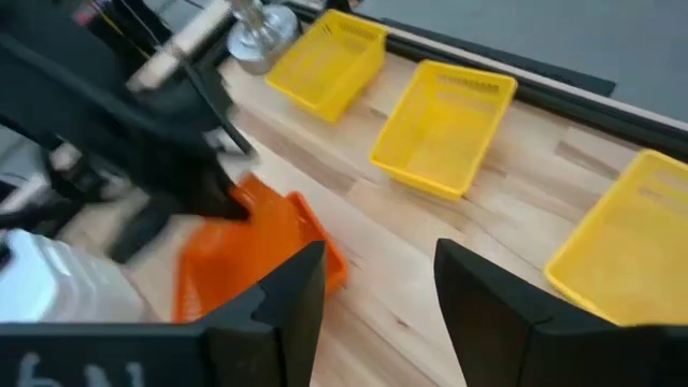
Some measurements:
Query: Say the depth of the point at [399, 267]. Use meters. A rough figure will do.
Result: 0.39 meters
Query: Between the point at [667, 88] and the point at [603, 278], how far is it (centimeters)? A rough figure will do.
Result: 136 centimeters
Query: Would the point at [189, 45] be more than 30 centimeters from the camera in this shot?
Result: yes
